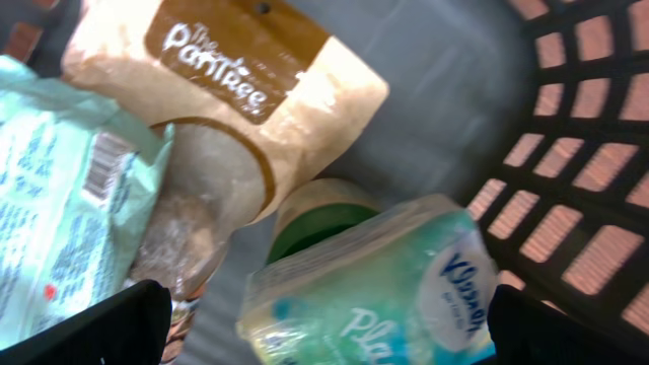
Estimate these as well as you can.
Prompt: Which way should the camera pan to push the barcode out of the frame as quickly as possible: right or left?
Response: right

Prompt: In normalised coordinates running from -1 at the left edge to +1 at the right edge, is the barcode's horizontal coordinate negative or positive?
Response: negative

